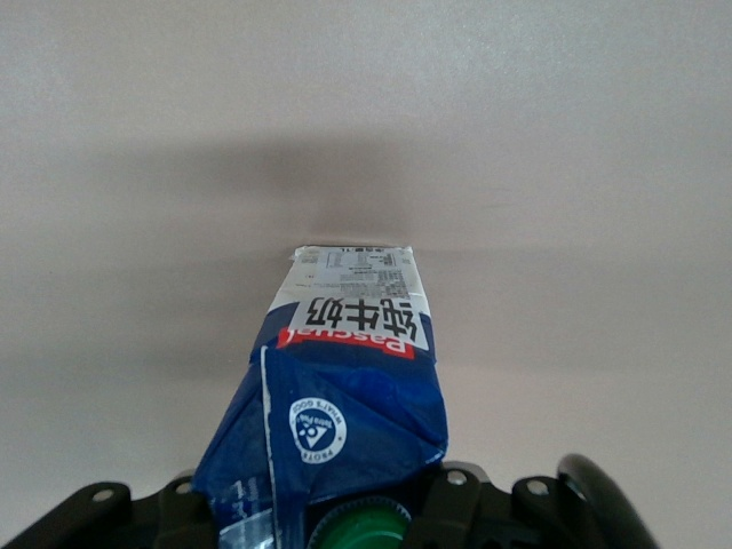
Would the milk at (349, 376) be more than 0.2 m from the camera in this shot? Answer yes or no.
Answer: No
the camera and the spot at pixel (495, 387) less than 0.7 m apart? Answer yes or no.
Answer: Yes
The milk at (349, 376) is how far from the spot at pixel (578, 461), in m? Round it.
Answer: 0.06
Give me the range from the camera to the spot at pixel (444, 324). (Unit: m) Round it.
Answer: 0.30
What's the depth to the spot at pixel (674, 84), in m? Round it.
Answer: 0.24
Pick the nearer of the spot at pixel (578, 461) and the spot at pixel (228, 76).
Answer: spot at pixel (578, 461)
